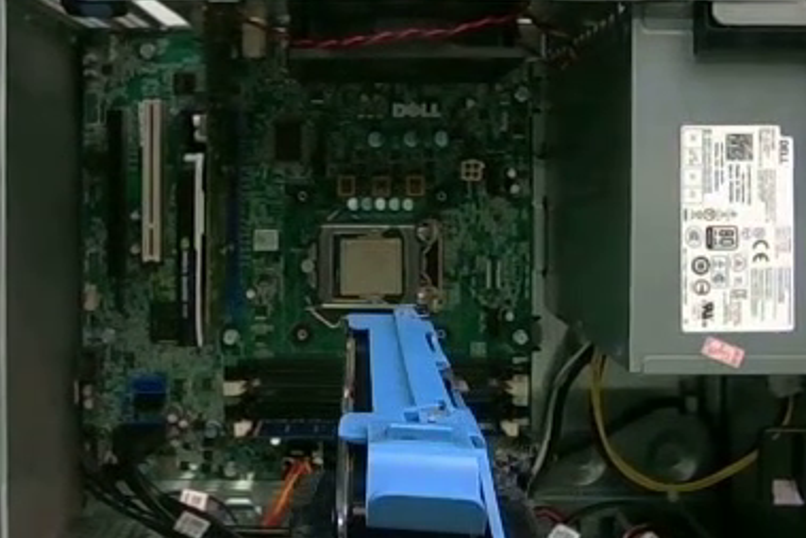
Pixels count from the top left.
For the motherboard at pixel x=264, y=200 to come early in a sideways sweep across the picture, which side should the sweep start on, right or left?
left
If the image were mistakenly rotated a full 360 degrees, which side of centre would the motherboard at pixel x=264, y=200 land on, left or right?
left
